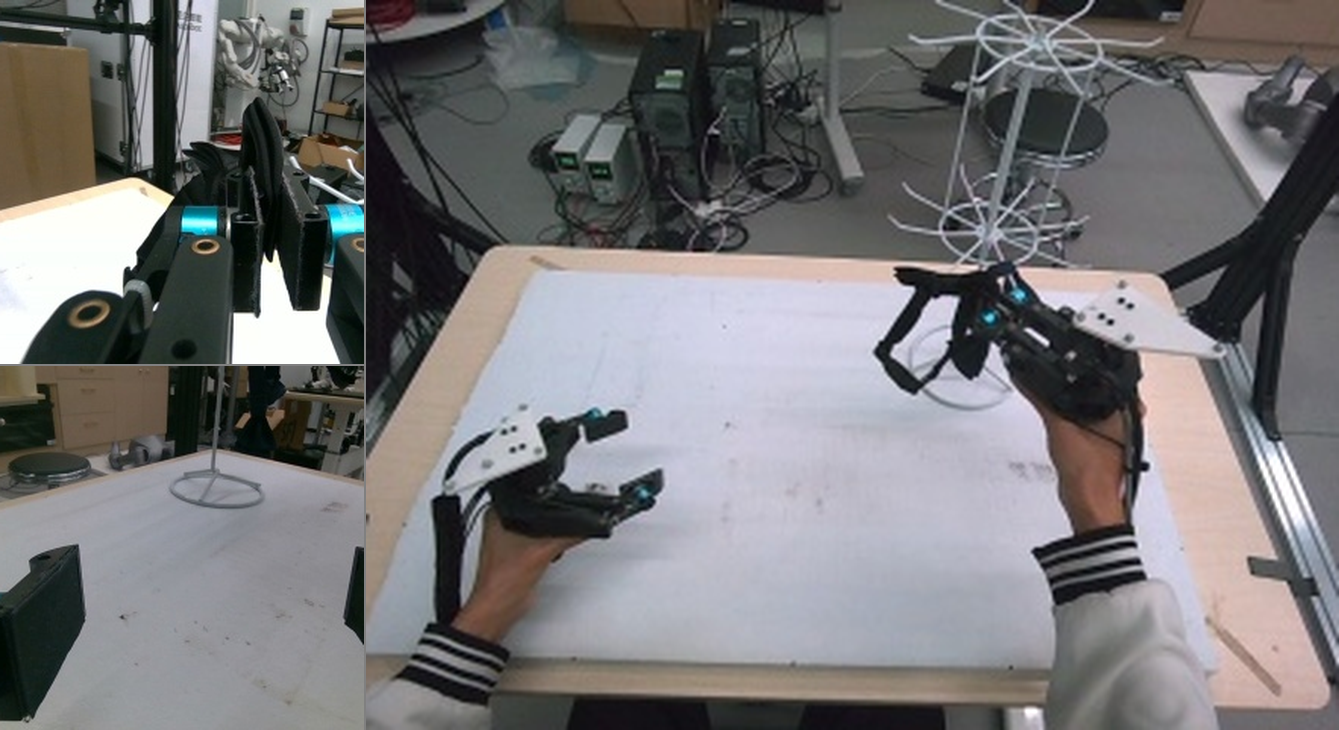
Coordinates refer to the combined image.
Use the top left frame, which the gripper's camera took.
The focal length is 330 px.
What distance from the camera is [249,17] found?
2.968 meters

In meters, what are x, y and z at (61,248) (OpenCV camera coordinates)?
(-0.180, 0.100, 0.532)

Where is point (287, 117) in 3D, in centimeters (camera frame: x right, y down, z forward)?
(113.0, -69.4, 341.2)

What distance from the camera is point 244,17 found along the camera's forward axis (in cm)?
294.0

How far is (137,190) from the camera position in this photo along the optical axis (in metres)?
0.779

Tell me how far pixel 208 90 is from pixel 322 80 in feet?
4.313

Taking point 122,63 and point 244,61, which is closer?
point 122,63

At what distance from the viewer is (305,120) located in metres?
3.277

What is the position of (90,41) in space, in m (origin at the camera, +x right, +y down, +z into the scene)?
(-0.603, -0.942, 2.312)

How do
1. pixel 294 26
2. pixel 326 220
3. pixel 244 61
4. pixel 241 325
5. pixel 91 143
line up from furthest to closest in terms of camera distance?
pixel 294 26, pixel 244 61, pixel 91 143, pixel 241 325, pixel 326 220

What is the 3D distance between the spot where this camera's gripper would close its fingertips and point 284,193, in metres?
0.018

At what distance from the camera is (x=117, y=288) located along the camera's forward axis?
0.444m

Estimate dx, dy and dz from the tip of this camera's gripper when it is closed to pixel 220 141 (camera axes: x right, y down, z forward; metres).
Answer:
(0.332, -0.373, 2.876)

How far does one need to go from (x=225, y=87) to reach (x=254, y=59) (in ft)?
1.170

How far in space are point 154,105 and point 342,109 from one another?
2.035 meters

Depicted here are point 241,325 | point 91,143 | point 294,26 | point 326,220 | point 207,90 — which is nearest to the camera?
point 326,220

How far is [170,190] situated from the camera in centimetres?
158.9

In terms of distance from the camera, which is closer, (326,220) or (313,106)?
(326,220)

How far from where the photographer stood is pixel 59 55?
184.1 centimetres

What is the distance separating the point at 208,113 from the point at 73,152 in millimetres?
1110

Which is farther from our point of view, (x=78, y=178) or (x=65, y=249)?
(x=78, y=178)

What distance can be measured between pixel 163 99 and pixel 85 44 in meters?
1.225

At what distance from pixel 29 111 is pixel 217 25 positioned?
159.9cm

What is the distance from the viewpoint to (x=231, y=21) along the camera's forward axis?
272.6 centimetres

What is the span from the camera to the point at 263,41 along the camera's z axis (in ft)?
9.713

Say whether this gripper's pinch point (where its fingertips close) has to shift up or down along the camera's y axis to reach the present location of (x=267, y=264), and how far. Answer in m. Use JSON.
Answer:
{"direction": "down", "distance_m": 0.119}

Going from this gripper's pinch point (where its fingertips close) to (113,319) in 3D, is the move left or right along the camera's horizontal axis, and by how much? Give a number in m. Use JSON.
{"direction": "left", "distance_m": 0.036}
